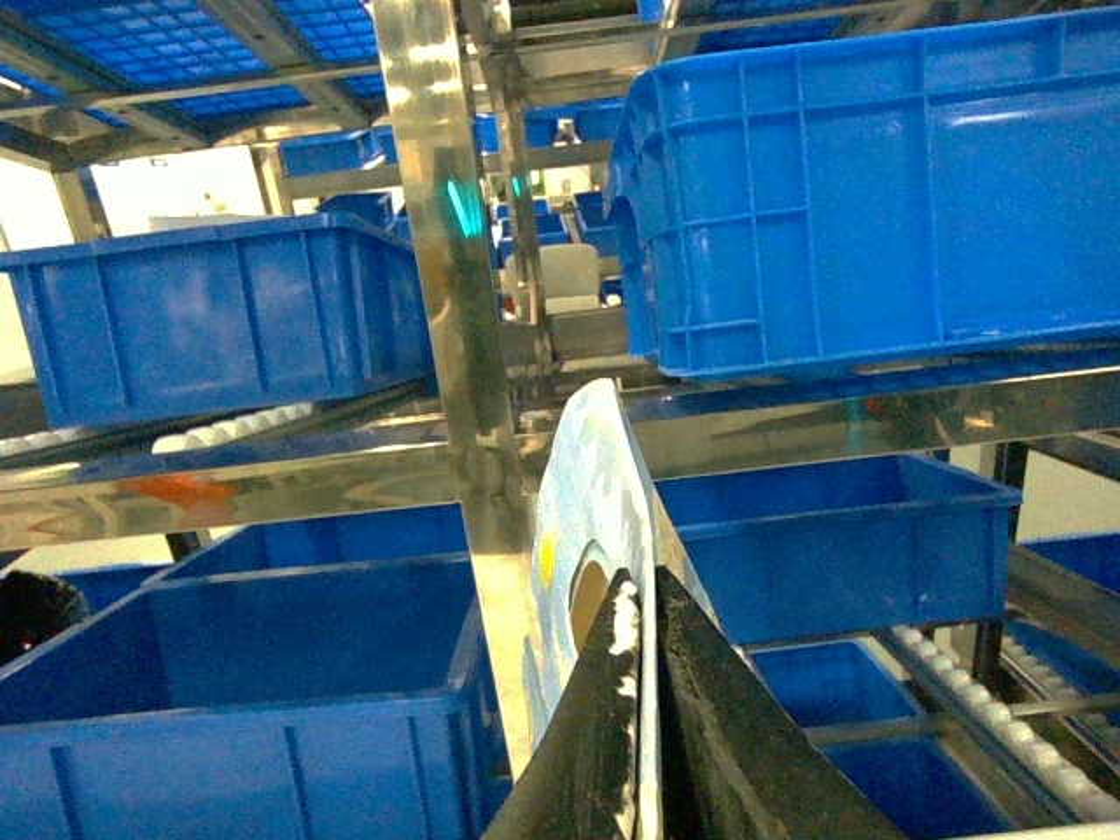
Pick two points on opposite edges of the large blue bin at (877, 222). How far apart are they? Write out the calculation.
True size ≈ 16.3 cm
Endpoints: (856, 39), (894, 359)
Size in the image = √((894 - 856)² + (359 - 39)²) = 322 px
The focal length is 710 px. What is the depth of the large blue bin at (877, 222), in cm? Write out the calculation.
Distance from the camera = focal length × true size / size in the image = 710 × 16.3 / 322 = 35.9 cm
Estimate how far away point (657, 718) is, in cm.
7.8
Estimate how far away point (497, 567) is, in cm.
42.7
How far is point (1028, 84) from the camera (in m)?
0.354
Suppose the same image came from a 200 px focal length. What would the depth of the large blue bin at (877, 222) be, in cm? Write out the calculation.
Distance from the camera = focal length × true size / size in the image = 200 × 16.3 / 322 = 10.1 cm
